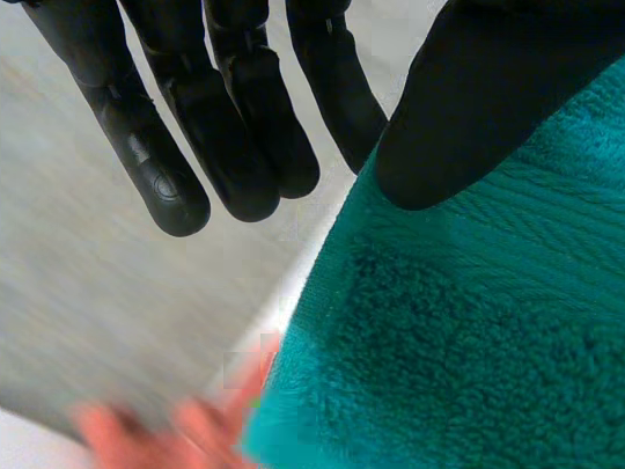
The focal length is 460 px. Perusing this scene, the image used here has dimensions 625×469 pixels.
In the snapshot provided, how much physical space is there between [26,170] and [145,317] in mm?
218

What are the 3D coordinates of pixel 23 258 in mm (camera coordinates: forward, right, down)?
(503, -328, 28)

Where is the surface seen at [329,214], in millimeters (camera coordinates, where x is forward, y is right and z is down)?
(621, 22, -27)

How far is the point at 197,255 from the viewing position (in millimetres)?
570

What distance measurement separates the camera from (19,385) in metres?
0.521

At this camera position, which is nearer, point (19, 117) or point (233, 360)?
point (19, 117)

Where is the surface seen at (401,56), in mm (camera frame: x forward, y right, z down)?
(625, 122, -246)

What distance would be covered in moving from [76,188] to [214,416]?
0.300 metres

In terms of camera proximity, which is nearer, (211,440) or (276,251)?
(211,440)

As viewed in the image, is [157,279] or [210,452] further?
[157,279]

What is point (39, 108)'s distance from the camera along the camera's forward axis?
48.7 cm

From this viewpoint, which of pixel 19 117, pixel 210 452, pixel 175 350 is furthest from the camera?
pixel 175 350

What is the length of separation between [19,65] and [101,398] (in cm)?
39.9

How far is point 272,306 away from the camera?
0.611 meters

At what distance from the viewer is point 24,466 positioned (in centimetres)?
44.5

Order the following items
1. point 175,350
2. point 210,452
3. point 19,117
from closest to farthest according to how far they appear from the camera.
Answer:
point 210,452, point 19,117, point 175,350

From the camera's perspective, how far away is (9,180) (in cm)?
48.7

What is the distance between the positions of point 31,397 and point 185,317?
0.650 ft

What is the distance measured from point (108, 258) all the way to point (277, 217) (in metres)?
0.214

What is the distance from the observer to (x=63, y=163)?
1.650ft

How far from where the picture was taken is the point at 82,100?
500 mm

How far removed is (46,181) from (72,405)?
10.75 inches

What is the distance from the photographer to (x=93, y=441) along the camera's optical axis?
1.668 feet
